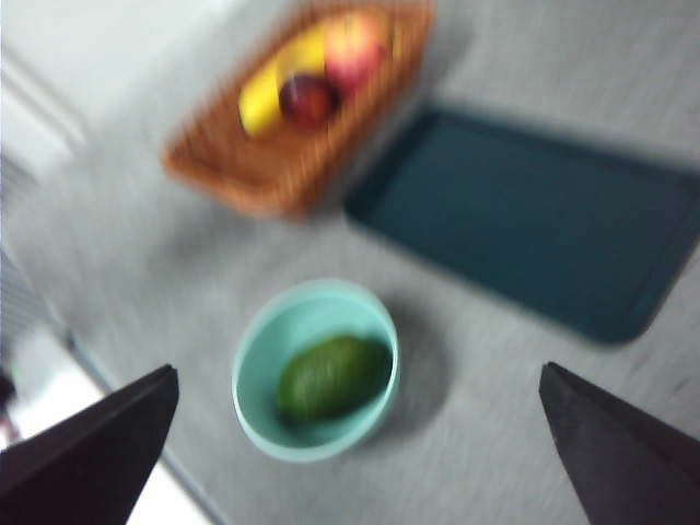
In the camera image, which side of the teal bowl at <317, 311> is the hand on: right or left?
Options: right | left
Answer:
right
To get the dark green tray at <580, 232> over to the teal bowl at <317, 311>, would it have to go right or left in the image?
Options: left | right
Answer:
left
is the dark green tray at <580, 232> left or right of the dull green avocado at <343, 371> in this picture?
Options: right | left
Answer:
right
For reaching the dull green avocado at <343, 371>, does the dark green tray at <580, 232> go up or down in the picture?
Options: down | up
Answer:
down
Relative to the dark green tray at <580, 232>, is the teal bowl at <317, 311> up or down in the image?
Options: up | down
Answer:
down
